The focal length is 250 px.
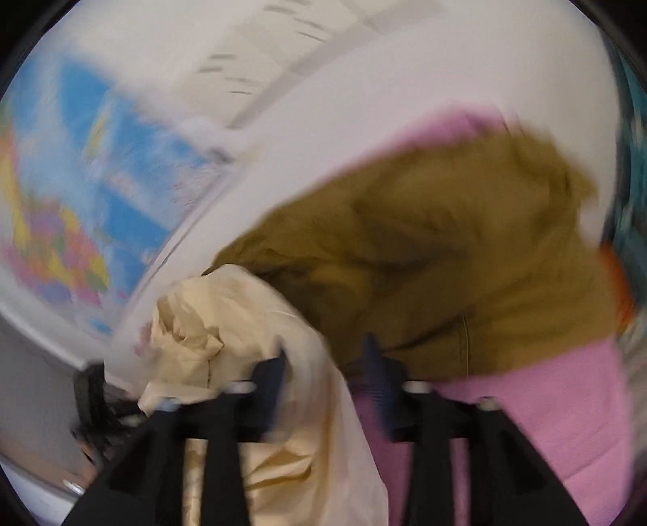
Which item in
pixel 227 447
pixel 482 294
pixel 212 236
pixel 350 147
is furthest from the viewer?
pixel 212 236

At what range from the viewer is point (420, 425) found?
0.201 feet

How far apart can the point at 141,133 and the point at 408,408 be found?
404mm

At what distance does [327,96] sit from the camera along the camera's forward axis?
229 mm

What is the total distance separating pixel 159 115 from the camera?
0.718 ft

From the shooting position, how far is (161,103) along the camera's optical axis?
0.677ft

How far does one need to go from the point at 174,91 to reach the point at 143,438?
342mm

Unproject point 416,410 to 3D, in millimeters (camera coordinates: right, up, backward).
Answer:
(31, -45, -70)

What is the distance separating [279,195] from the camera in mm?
328

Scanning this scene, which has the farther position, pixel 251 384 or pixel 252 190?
pixel 252 190

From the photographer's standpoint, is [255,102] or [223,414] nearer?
[223,414]

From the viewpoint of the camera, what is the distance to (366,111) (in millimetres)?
239

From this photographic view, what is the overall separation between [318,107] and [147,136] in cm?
23.9

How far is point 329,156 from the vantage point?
28.7 centimetres

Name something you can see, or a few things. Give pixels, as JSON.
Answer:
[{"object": "cream shirt", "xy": [320, 388]}, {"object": "map", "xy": [81, 202]}, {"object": "pink cover", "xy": [567, 413]}, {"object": "olive-brown garment", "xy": [424, 267]}]

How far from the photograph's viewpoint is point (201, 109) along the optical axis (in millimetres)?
227

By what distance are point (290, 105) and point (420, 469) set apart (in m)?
0.318

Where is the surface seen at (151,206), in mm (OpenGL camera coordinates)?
(-282, 113, -323)
